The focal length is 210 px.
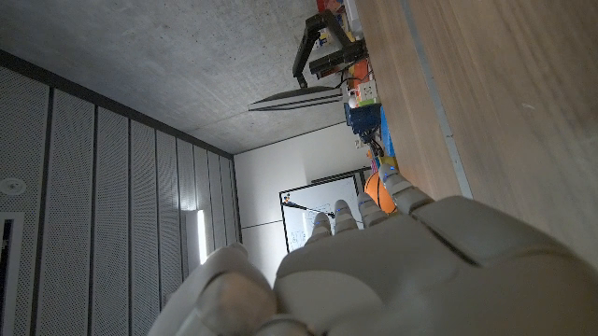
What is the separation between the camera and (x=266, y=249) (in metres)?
2.396

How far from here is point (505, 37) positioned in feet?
0.430

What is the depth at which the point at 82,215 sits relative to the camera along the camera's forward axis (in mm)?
1147

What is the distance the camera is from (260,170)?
260.0 centimetres

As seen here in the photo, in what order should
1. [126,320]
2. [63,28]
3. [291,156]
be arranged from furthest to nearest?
1. [291,156]
2. [126,320]
3. [63,28]

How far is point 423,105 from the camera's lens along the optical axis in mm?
274

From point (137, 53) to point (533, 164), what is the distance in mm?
1565

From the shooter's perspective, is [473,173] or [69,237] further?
[69,237]

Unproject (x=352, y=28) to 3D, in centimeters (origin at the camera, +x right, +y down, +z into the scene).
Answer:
(16.8, -43.8, 65.8)

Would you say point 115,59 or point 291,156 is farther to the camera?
point 291,156

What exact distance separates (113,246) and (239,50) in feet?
4.334

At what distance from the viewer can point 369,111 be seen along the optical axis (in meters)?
0.691

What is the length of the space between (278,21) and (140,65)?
32.64 inches

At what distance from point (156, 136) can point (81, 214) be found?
757 mm

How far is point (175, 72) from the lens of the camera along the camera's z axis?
4.254 feet

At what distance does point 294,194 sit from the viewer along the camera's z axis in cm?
213.3

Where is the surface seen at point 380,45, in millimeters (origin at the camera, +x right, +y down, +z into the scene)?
(166, -255, 431)
